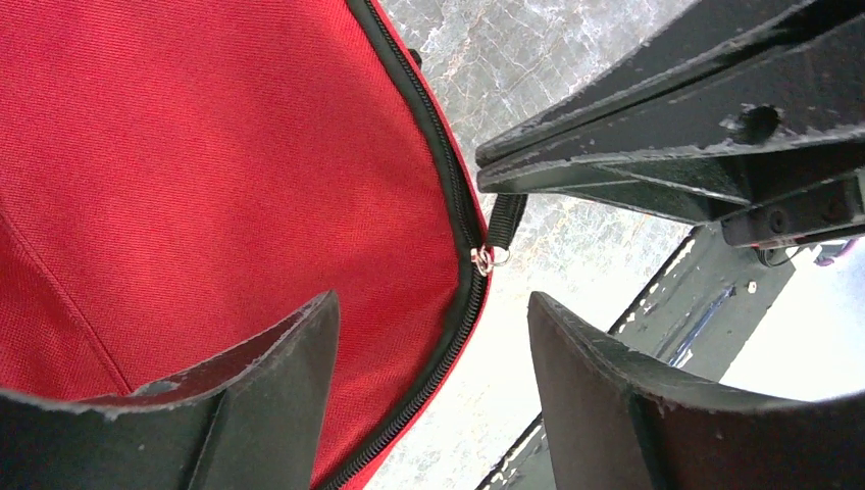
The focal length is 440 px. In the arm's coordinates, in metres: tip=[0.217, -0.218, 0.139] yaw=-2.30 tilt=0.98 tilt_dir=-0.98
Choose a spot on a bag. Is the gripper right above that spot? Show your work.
Bag: at (236, 176)
Spot straight below the gripper: (409, 296)
Error right in the picture ≈ -0.067 m
Error up in the picture ≈ 0.050 m
Picture right, in the arm's axes = (cos(yaw), sin(yaw)) = (cos(-2.30), sin(-2.30)) = (-0.666, -0.746)
Picture up, in the arm's axes = (-sin(yaw), cos(yaw)) = (0.746, -0.666)
Move = error right * picture right + error up * picture up = -0.067 * (-0.666, -0.746) + 0.050 * (0.746, -0.666) = (0.082, 0.017) m
Target = tip + move = (0.217, -0.218) + (0.082, 0.017) = (0.299, -0.201) m
Length of the move = sqrt(0.082^2 + 0.017^2) = 0.084 m
Lined up (within 0.02 m)? 0.084 >= 0.02, so no
